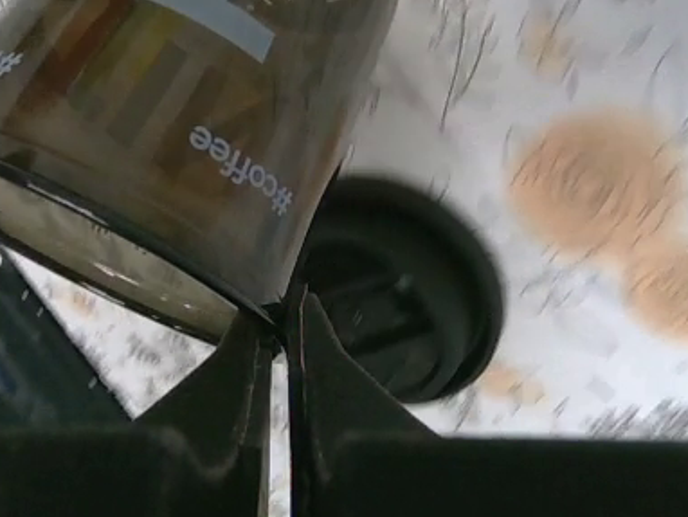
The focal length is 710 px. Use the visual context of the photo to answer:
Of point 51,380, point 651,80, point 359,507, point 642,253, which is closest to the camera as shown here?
point 359,507

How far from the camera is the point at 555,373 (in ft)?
0.799

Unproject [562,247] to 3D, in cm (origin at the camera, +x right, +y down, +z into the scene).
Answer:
(6.6, -0.4, 22.1)

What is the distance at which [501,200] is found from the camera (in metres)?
0.220

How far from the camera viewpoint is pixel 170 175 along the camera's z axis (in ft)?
0.337

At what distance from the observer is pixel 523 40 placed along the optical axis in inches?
7.66

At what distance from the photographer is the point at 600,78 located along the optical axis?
0.193 meters

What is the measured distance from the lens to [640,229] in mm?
210

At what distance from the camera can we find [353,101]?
5.54 inches

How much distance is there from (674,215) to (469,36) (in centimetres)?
7.6

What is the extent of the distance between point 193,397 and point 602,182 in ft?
0.504

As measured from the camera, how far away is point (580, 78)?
0.638 feet

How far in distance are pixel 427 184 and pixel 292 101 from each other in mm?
111

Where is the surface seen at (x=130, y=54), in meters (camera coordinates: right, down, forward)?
(-0.033, -0.031, 0.105)

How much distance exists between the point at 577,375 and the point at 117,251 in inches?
6.20

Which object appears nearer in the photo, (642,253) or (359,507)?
(359,507)

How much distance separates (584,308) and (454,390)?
50 mm

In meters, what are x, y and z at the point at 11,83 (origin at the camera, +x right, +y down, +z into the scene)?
(-0.050, -0.026, 0.101)

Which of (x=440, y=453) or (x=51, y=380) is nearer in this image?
(x=440, y=453)

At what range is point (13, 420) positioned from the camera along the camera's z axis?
1.250ft

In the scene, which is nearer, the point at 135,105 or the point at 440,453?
the point at 440,453

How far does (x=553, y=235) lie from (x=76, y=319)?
21.4 centimetres

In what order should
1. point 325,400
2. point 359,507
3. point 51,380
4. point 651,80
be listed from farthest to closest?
point 51,380, point 651,80, point 325,400, point 359,507
